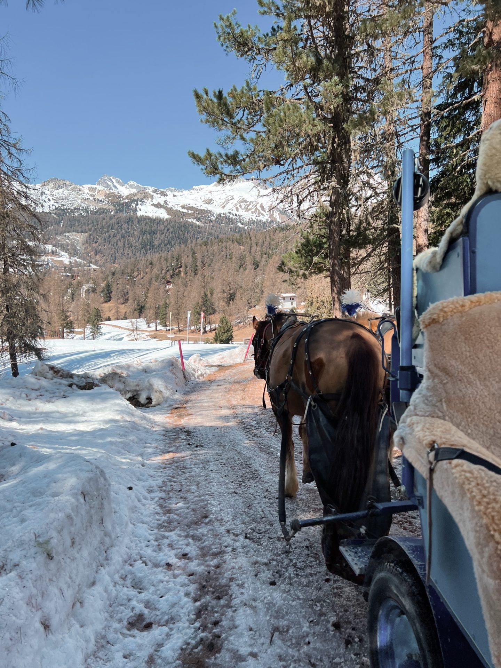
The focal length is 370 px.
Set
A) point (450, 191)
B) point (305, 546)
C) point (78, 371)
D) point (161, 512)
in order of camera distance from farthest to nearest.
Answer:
1. point (78, 371)
2. point (450, 191)
3. point (161, 512)
4. point (305, 546)

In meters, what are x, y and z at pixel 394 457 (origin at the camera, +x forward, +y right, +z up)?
(5.41, 2.13, -1.82)

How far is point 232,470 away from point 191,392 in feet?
23.1

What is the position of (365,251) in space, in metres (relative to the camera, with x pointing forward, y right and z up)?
(12.41, 3.90, 2.81)

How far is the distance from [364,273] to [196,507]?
1200 cm

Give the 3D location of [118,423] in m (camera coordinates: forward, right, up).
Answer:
(7.08, -2.56, -1.73)

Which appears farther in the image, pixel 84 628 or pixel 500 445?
pixel 84 628

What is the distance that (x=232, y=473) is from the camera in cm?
506

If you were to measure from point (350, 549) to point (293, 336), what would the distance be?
6.79 feet

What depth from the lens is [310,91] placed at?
906 cm

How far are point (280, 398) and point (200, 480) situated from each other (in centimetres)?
191

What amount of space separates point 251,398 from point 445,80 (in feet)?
33.9

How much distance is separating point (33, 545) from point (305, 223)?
10.7 m

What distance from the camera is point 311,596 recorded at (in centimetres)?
269

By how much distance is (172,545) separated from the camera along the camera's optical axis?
11.3 feet

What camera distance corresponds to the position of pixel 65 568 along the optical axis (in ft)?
8.52

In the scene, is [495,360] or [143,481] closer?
[495,360]

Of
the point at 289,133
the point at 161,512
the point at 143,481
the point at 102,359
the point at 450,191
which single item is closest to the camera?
the point at 161,512

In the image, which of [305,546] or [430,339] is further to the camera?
[305,546]

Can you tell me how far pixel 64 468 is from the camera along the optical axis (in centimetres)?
362

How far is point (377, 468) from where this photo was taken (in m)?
2.66

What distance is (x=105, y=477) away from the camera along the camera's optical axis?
3.78m

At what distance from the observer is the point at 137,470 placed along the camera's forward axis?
17.1 feet
